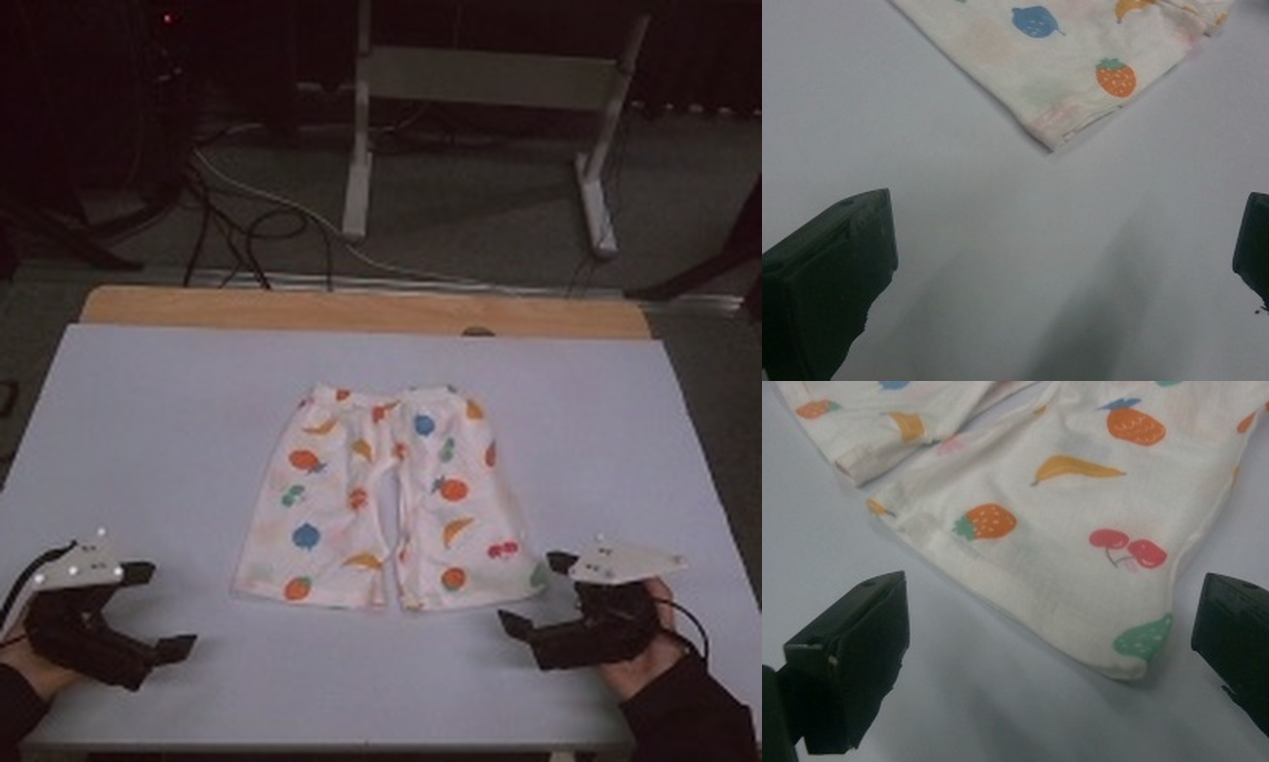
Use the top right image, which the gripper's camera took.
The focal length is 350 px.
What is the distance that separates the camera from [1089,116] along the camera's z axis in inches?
6.64

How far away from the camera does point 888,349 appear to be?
0.338 ft

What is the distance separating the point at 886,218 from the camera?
3.28 inches

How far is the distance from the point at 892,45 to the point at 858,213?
12.6 centimetres

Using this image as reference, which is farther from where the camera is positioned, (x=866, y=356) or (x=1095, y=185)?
(x=1095, y=185)

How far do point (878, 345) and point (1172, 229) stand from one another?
11.9 cm

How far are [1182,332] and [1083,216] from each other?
5.5 cm

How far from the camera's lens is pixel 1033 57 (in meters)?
0.185

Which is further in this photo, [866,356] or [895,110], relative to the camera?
[895,110]

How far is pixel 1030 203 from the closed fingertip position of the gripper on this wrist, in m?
0.026

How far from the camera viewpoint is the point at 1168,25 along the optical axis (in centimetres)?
22.5

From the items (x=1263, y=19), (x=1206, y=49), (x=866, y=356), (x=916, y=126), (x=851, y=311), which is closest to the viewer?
(x=851, y=311)

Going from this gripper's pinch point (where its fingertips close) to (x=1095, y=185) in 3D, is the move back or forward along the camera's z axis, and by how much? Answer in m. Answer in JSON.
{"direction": "forward", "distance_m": 0.035}

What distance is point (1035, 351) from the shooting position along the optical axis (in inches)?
4.31

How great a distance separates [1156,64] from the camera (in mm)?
203

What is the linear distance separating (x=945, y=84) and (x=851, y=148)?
0.171ft

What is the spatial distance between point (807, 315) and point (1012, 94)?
132mm

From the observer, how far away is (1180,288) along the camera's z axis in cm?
13.0

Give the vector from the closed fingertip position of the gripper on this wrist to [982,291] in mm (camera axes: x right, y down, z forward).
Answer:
(-26, 26, 4)

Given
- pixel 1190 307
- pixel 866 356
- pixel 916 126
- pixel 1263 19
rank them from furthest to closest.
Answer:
pixel 1263 19
pixel 916 126
pixel 1190 307
pixel 866 356

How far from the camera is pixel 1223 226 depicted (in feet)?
0.488

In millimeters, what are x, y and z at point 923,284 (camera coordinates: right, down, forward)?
(-30, 31, 114)

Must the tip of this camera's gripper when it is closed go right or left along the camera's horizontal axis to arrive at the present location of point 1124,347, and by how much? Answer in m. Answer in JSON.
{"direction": "right", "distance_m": 0.021}

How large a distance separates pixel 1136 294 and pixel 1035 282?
0.039 meters

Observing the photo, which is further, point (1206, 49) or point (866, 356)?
point (1206, 49)

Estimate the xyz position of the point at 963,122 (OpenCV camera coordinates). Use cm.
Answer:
(-2.2, -3.0, 15.3)

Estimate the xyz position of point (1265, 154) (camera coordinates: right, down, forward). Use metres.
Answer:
(0.136, -0.020, 0.179)
